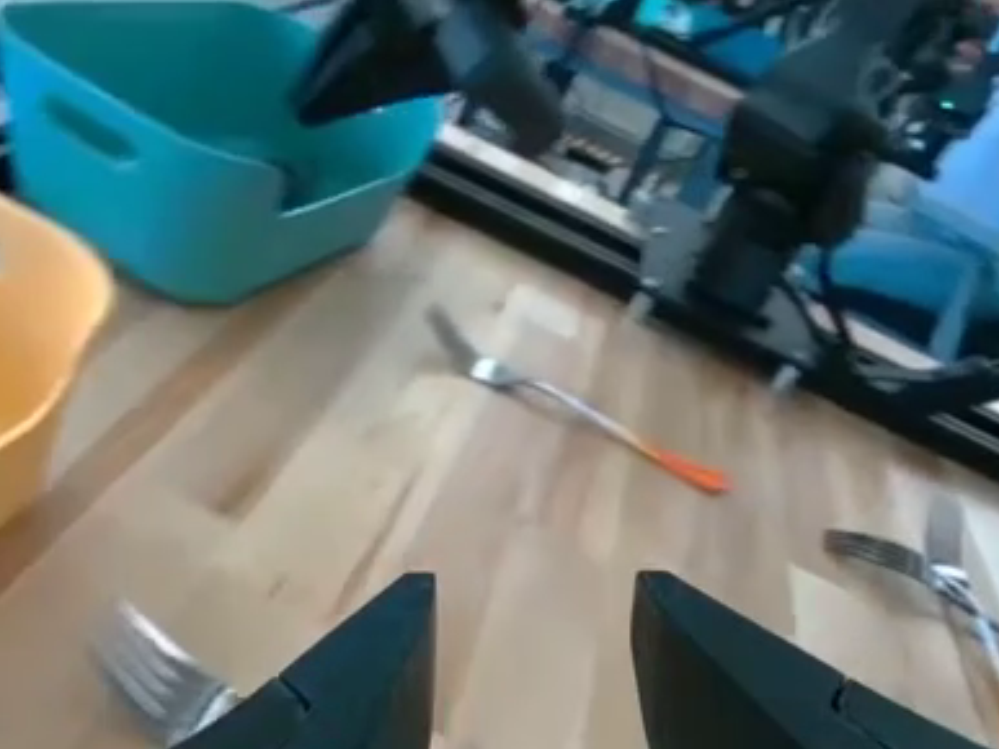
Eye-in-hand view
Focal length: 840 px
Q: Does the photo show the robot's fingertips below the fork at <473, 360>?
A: Yes.
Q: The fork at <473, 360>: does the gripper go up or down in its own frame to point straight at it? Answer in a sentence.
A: For pointing at the fork at <473, 360>, the required vertical shift in the gripper frame is down.
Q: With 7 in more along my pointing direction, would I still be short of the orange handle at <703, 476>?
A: yes
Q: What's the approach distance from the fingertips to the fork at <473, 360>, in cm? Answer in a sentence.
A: Only counting the approach direction, the fork at <473, 360> is forward of the fingertip plane by 32.6 cm.
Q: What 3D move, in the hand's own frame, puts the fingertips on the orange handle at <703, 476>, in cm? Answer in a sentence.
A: In the end effector's own frame, reaching the orange handle at <703, 476> takes a move of 10.8 cm right, 9.5 cm down and 30.5 cm forward.
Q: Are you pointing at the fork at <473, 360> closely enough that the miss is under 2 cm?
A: no
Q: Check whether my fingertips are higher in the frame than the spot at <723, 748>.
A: Yes.
